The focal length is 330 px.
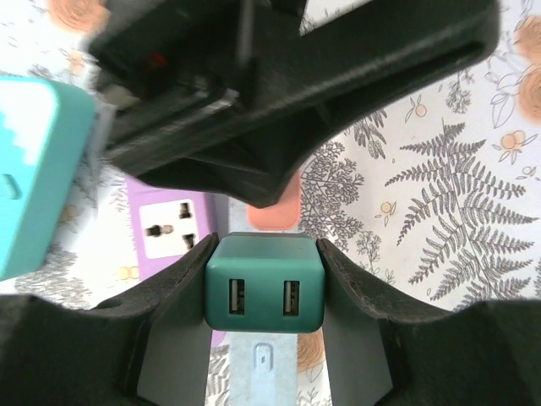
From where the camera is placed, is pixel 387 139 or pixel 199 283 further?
pixel 387 139

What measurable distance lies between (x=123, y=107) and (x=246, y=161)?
1.69 inches

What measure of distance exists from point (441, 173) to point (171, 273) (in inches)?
8.26

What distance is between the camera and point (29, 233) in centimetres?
21.0

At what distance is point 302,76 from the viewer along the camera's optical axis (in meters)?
0.07

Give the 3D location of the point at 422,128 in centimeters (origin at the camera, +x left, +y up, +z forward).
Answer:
(-10.8, 5.3, 23.7)

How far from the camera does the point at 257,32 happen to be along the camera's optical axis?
0.288 ft

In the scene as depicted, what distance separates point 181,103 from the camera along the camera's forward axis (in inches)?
3.27

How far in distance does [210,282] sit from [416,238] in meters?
0.18

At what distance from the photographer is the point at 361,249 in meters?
0.24

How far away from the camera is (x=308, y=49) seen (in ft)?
0.25

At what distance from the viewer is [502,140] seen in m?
0.24

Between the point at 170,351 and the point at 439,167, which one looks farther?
the point at 439,167

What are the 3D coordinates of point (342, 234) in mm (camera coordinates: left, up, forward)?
(-50, -24, 238)

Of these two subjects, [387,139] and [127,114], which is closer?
[127,114]

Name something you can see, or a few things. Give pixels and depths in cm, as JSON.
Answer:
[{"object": "teal USB charger", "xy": [264, 292], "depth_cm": 10.8}, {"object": "pale grey-blue socket strip", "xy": [264, 365], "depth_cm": 21.0}]

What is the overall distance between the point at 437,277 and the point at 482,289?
0.03 m

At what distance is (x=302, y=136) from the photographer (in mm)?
108
